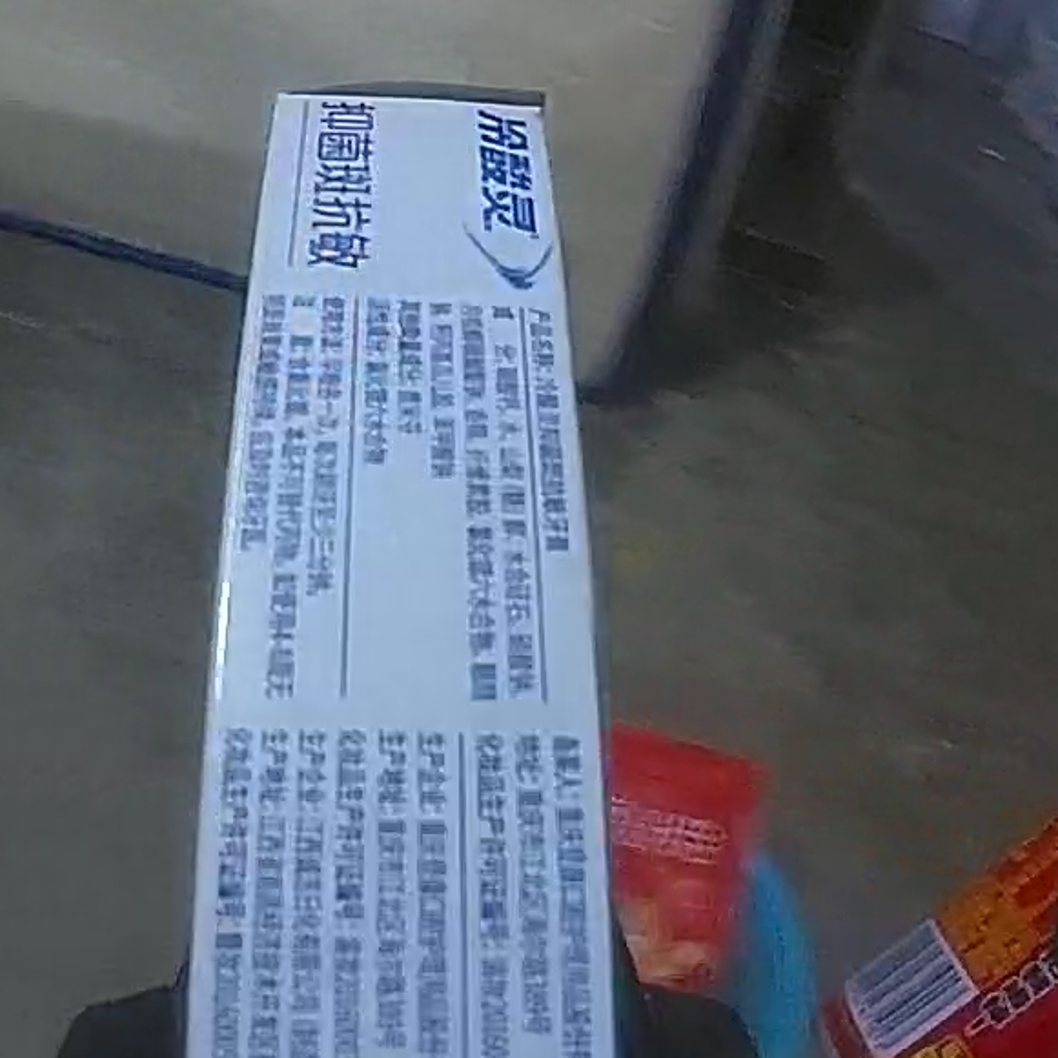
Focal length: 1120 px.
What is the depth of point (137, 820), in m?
0.799
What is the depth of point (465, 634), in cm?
9.8
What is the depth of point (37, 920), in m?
0.728
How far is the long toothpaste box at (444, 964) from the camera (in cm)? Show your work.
Actual size: about 3.4 cm
Edges: (188, 963), (614, 965)
Size in pixels = sqrt((614 - 188)^2 + (965 - 963)^2) = 426 px
Depth = focal length * actual size / size in pixels = 1120 * 3.4 / 426 = 8.9 cm
